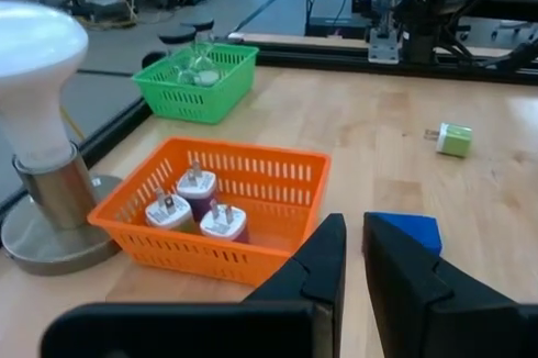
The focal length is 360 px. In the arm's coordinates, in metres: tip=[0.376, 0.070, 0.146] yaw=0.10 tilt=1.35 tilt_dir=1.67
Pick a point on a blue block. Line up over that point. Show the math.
Blue block: at (417, 225)
Spot straight below the gripper: below the picture
Gap right in the picture: about 0.069 m
Gap up in the picture: about 0.136 m
Picture right, in the arm's axes = (cos(yaw), sin(yaw)) = (cos(0.10), sin(0.10)) = (0.995, 0.100)
Picture up, in the arm's axes = (-sin(yaw), cos(yaw)) = (-0.100, 0.995)
Move = gap right * picture right + gap up * picture up = 0.069 * (0.995, 0.100) + 0.136 * (-0.100, 0.995) = (0.055, 0.142) m
Goal = tip + move = (0.376, 0.070) + (0.055, 0.142) = (0.431, 0.212) m
Length of the move = sqrt(0.055^2 + 0.142^2) = 0.152 m
Lined up already (within 0.02 m)? 0.152 >= 0.02, so no
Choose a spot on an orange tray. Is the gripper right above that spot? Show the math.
Orange tray: at (270, 177)
Spot straight below the gripper: below the picture
Gap right in the picture: about -0.054 m
Gap up in the picture: about 0.179 m
Picture right, in the arm's axes = (cos(yaw), sin(yaw)) = (cos(0.10), sin(0.10)) = (0.995, 0.100)
Picture up, in the arm's axes = (-sin(yaw), cos(yaw)) = (-0.100, 0.995)
Move = gap right * picture right + gap up * picture up = -0.054 * (0.995, 0.100) + 0.179 * (-0.100, 0.995) = (-0.072, 0.173) m
Goal = tip + move = (0.376, 0.070) + (-0.072, 0.173) = (0.304, 0.243) m
Length of the move = sqrt((-0.072)^2 + 0.173^2) = 0.187 m
Lined up (within 0.02 m)? 0.187 >= 0.02, so no
